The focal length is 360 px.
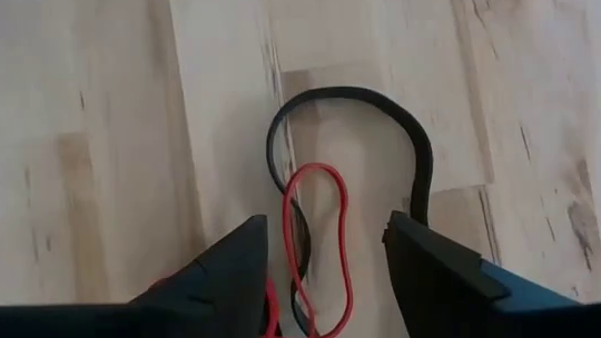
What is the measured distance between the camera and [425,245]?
0.082 m

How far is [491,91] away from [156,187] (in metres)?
0.156

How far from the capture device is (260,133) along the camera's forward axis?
159 millimetres

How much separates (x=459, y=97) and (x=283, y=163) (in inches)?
3.34

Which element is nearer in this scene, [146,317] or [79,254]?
[146,317]

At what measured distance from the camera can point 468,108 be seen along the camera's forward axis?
6.44 inches

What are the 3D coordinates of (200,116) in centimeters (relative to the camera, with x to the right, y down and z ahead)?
(-4.4, -2.3, 15.8)

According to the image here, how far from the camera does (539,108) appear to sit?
165 mm

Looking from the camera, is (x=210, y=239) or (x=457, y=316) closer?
(x=457, y=316)

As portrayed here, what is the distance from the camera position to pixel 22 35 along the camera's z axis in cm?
15.5

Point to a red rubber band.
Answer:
(317, 234)

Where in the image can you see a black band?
[422,153]

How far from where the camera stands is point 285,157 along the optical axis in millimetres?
159

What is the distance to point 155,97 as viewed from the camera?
0.158 m

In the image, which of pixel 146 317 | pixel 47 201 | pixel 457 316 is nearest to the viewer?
pixel 146 317

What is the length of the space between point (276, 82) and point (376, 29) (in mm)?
51

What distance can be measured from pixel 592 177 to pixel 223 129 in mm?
169

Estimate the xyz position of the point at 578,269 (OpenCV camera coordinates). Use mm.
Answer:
(126, 46, 164)

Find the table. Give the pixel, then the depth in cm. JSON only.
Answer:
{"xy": [67, 133], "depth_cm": 15.6}

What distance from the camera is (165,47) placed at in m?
0.158
